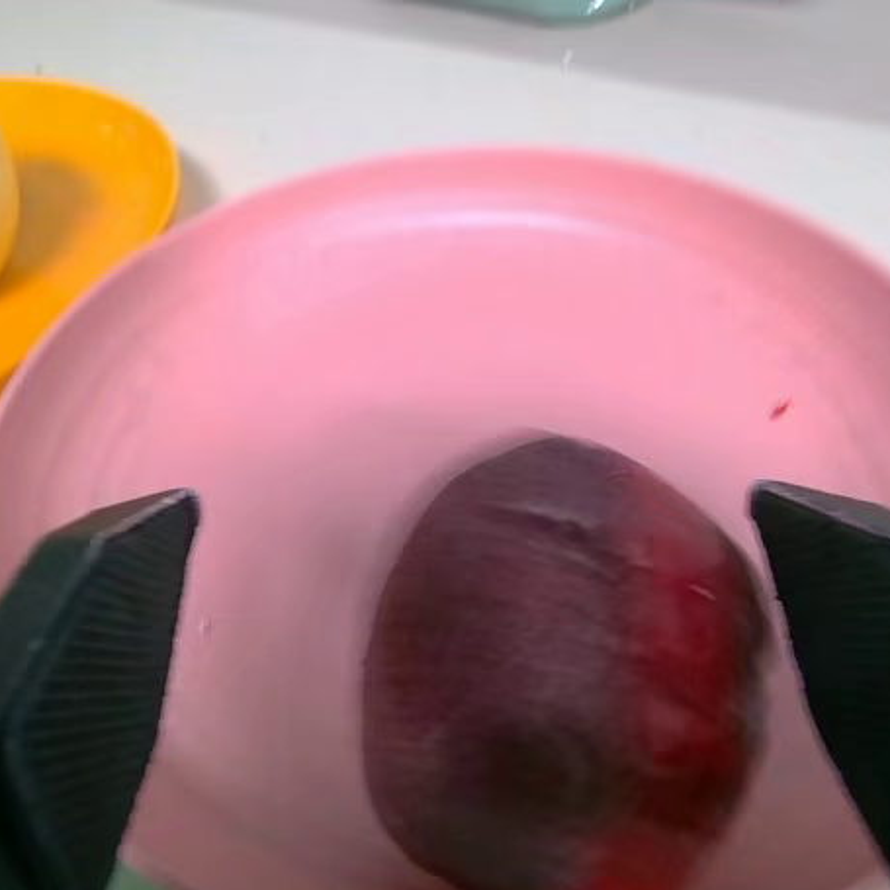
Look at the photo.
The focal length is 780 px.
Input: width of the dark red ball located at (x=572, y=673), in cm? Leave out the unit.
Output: 5.4
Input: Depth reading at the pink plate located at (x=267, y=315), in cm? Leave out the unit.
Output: 19.8
